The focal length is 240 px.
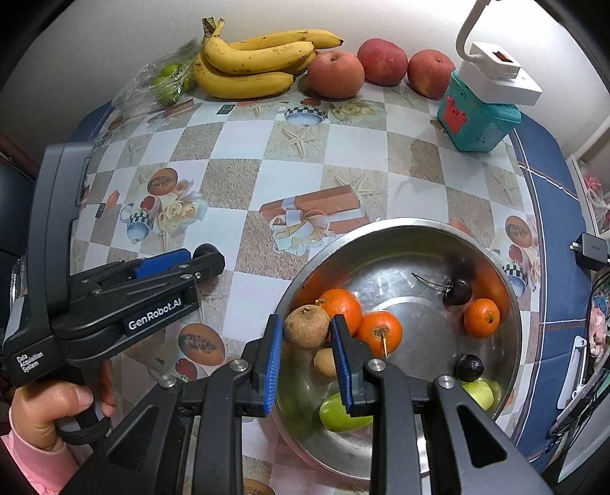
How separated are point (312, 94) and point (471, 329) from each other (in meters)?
0.331

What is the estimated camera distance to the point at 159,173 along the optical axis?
0.250 m

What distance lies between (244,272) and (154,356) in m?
0.142

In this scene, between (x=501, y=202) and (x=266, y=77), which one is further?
(x=266, y=77)

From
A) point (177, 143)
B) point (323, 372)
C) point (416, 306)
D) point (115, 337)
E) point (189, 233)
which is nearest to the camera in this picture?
point (115, 337)

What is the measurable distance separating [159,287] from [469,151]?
0.345 metres

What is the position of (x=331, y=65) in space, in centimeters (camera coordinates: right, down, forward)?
(3.2, -23.0, 20.1)

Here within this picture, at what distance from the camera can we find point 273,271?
0.686 ft

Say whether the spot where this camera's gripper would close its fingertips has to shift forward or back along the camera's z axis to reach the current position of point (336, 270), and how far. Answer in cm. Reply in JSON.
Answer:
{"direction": "forward", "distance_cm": 5.6}

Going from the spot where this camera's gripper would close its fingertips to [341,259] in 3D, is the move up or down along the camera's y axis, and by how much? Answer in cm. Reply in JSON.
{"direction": "up", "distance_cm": 3.8}

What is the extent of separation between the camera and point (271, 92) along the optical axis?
24.8cm

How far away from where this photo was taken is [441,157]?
219 mm

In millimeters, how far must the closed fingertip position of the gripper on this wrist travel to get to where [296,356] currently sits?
66

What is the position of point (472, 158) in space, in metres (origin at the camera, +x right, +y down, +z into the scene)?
(0.213, -0.130, 0.217)

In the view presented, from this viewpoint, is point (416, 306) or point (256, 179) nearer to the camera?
point (416, 306)

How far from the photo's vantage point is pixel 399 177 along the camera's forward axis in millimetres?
216

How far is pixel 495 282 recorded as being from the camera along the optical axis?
0.161 metres

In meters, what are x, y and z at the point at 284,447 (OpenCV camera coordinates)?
(-0.018, 0.176, 0.170)

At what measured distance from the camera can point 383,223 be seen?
175 millimetres

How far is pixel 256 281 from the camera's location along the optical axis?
209 millimetres

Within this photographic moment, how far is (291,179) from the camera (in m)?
0.227

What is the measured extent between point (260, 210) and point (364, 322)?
0.141m

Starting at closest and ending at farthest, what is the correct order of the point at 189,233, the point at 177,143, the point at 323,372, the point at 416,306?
the point at 323,372 → the point at 416,306 → the point at 189,233 → the point at 177,143

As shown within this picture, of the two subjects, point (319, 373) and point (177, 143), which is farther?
point (177, 143)

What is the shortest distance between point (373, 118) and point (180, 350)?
1.112ft

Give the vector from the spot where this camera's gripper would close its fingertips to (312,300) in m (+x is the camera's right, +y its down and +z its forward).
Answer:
(0.006, -0.006, 0.054)

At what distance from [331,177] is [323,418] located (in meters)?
0.219
